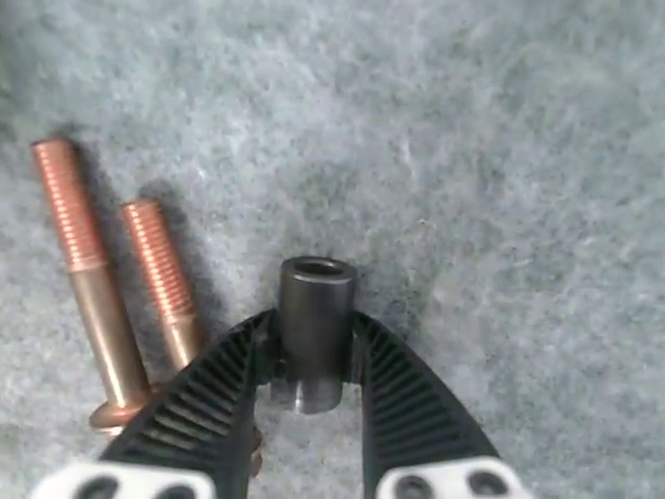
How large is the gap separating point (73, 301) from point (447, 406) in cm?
9.8

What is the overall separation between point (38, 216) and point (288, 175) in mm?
64

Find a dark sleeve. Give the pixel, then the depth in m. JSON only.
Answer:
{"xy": [315, 297], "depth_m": 0.102}

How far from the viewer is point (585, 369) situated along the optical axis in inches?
4.86

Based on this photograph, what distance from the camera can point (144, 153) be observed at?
4.51 inches

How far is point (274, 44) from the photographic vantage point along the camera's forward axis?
0.354 feet

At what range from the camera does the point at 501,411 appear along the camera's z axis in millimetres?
127

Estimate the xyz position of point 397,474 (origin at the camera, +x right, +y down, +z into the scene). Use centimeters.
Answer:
(1.1, 3.5, 7.3)

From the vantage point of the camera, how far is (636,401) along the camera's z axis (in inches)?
4.95

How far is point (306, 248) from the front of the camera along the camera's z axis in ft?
0.393

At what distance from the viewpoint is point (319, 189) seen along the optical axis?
116mm

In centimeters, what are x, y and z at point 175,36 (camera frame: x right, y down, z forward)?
(-3.5, -4.8, 10.8)

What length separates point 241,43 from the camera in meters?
0.108

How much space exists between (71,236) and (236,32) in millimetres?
60

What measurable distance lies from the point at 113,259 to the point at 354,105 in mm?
72
